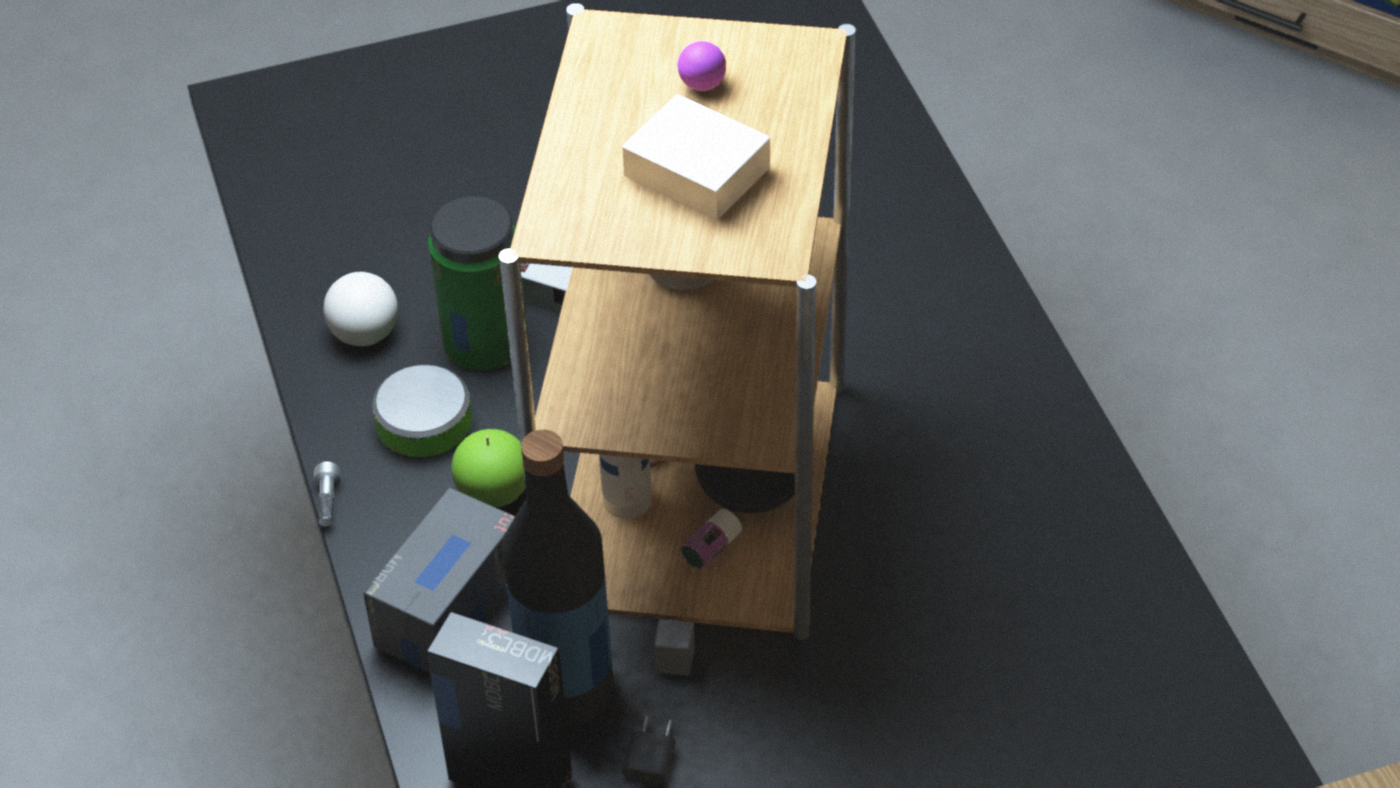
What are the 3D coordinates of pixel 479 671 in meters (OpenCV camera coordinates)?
(-0.162, 0.203, 1.874)

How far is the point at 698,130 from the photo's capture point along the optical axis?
1854 millimetres

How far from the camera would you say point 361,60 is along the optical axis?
2591 mm

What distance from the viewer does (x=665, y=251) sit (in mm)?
1815

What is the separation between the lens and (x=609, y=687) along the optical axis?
2.05 metres

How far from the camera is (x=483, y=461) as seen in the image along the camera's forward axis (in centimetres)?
215.3

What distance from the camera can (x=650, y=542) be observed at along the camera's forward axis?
2.16 m

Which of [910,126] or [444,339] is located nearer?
[444,339]

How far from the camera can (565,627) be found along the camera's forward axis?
194.6 cm

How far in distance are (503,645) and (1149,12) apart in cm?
223.1

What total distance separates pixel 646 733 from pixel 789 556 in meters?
0.22

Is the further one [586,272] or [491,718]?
[586,272]

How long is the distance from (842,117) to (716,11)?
2.073ft

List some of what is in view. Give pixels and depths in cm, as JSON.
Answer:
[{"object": "jar", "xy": [472, 280], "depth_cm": 220.9}, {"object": "box", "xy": [439, 577], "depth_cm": 205.3}]

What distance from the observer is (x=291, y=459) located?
3.27 m

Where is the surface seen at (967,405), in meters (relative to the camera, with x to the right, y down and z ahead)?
(0.237, 0.010, 2.263)

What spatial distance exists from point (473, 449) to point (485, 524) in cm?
9.5

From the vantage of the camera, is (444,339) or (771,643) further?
(444,339)
